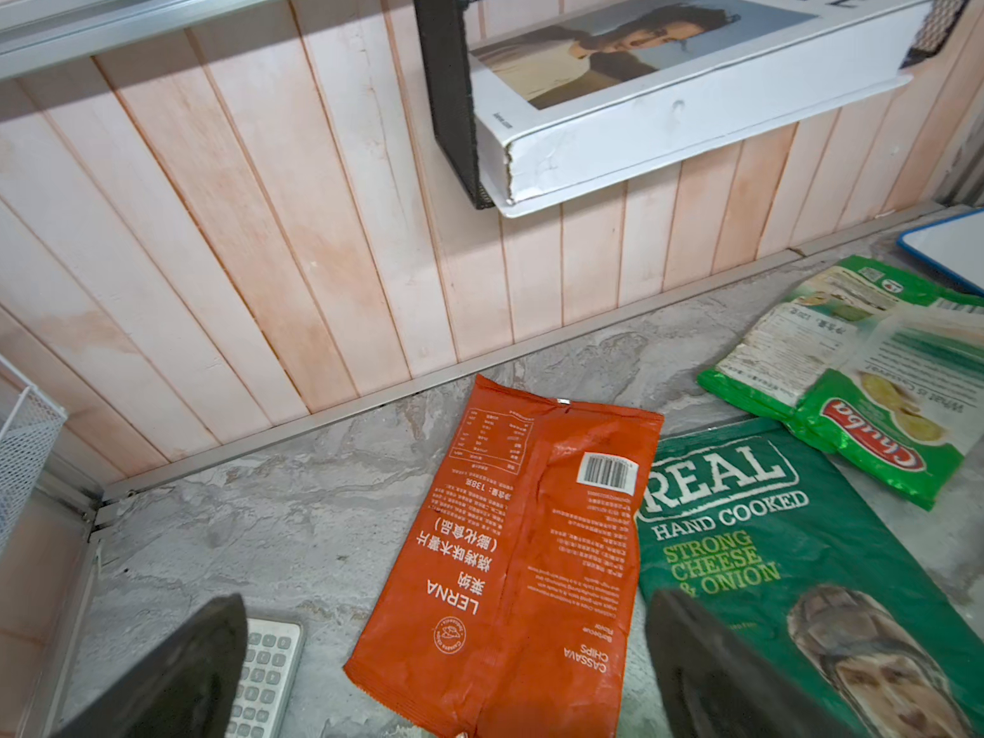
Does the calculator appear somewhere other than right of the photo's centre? yes
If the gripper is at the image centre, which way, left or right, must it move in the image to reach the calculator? left
